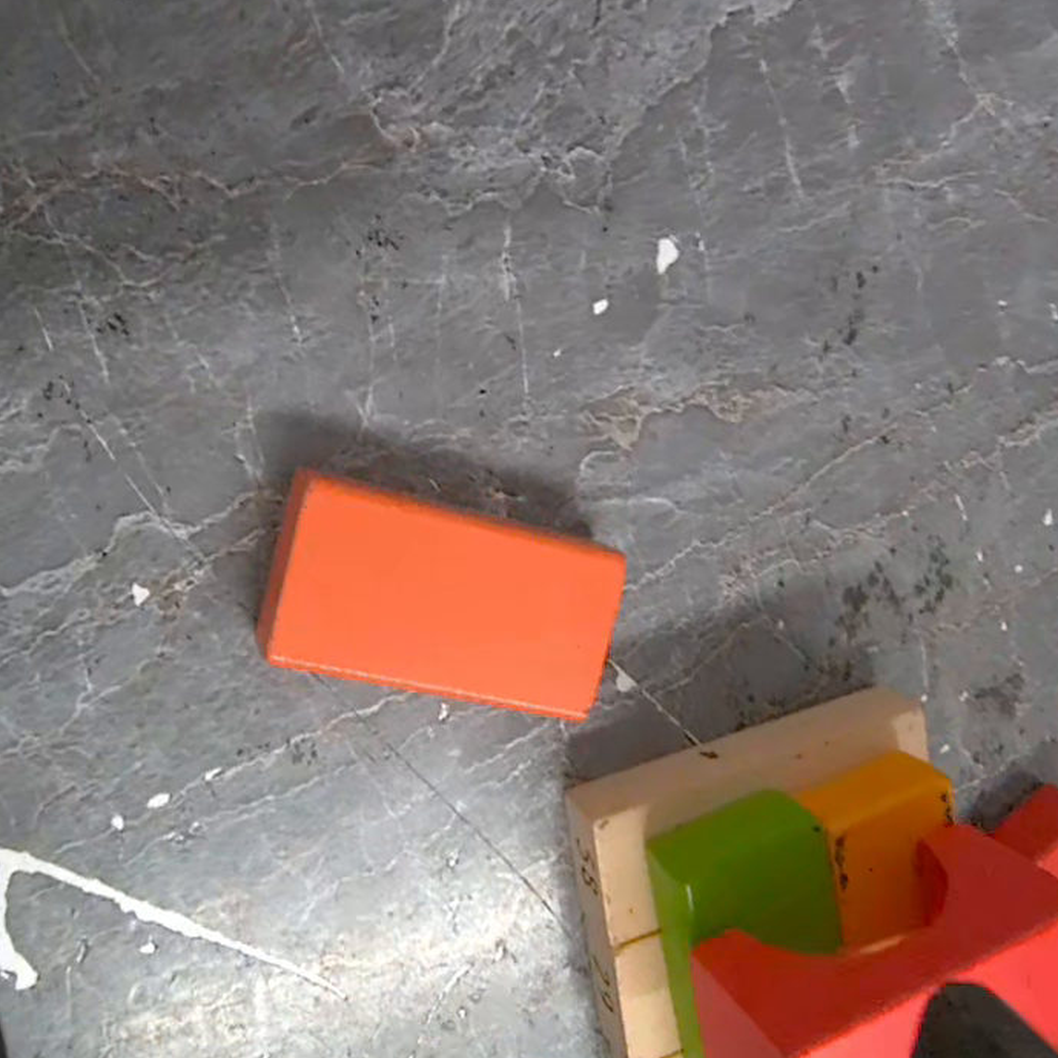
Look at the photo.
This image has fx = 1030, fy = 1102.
To avoid crossing, the arm entering from the image's right edge should take which object, the orange bar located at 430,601 or the red block located at 810,1023?
the red block
Which way would a fan aimed from the red block located at 810,1023 at the orange bar push the air, left or right as seen by the camera?
left
Would a line sliding down from the top of the photo reach the orange bar before the red block located at 810,1023?
yes
